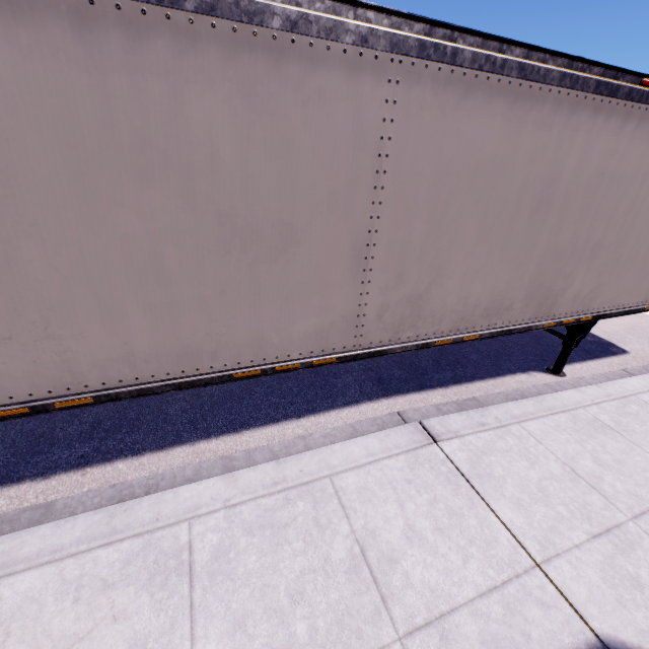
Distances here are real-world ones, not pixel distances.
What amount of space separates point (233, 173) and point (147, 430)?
3.14 meters

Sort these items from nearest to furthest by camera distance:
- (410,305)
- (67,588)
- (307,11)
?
(307,11), (67,588), (410,305)

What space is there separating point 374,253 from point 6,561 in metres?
3.71

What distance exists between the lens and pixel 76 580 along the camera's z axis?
7.54 feet

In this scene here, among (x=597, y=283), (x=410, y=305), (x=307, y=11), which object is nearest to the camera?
(x=307, y=11)

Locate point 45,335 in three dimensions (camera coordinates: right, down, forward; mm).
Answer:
(-2013, 77, 2338)

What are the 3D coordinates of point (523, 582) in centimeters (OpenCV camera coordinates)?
(149, 193, 242)

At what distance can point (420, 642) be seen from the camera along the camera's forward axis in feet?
6.89

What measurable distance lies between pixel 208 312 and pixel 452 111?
2.59 m

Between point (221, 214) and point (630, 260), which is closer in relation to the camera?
point (221, 214)

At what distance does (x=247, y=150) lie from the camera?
2.25 m

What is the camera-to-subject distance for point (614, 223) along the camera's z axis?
13.3ft

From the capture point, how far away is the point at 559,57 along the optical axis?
9.16 feet

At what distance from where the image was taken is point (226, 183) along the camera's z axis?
7.54 ft

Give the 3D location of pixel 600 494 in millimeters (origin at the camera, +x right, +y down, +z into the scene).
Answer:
(2739, 1684, 3217)

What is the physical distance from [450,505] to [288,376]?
2.69 m

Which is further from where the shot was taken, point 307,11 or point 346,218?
point 346,218

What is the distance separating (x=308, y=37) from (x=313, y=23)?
7 centimetres

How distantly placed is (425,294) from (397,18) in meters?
2.25

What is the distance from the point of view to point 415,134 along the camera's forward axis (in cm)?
262

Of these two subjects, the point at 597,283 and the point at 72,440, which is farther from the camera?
the point at 597,283

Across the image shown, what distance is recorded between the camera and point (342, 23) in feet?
6.88

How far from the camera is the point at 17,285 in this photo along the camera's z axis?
7.02 ft
